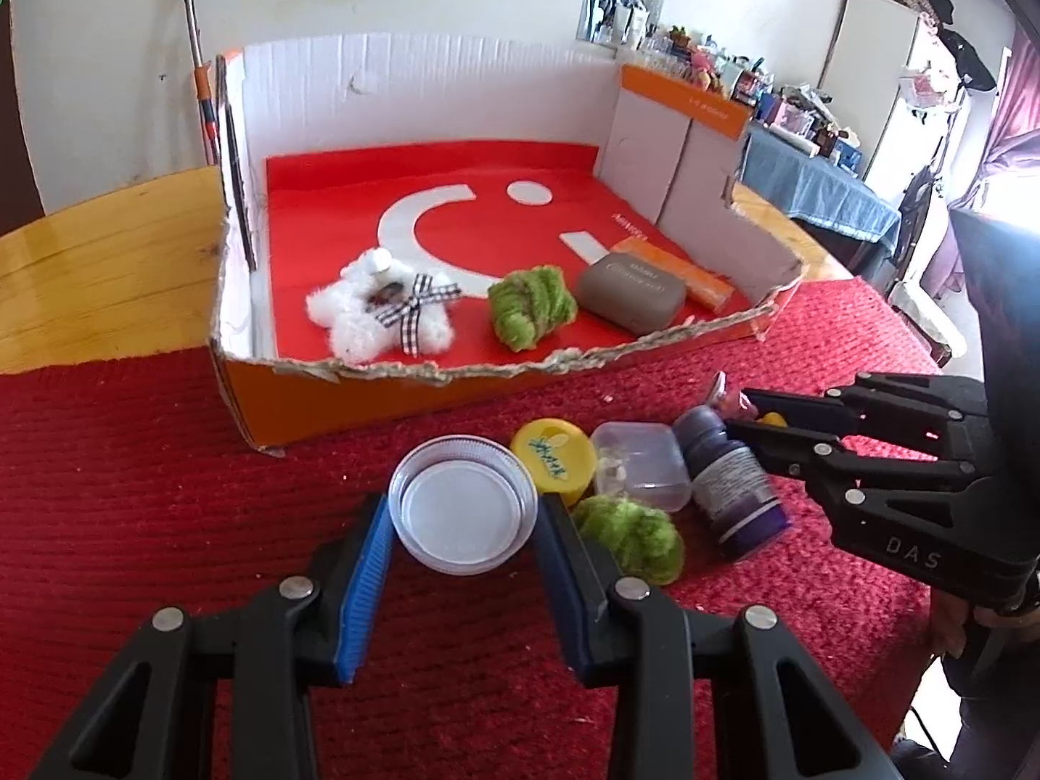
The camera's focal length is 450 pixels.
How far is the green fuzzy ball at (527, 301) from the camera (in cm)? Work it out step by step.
Actual size ≈ 2.8 cm
Endpoints: (514, 272), (544, 336)
Size in the image = √((544 - 514)² + (336 - 272)²) = 71 px
Depth = focal length · actual size / size in the image = 450 · 2.8 / 71 = 17.7 cm
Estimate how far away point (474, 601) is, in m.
0.118
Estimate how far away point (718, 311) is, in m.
0.210
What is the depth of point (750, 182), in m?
0.788
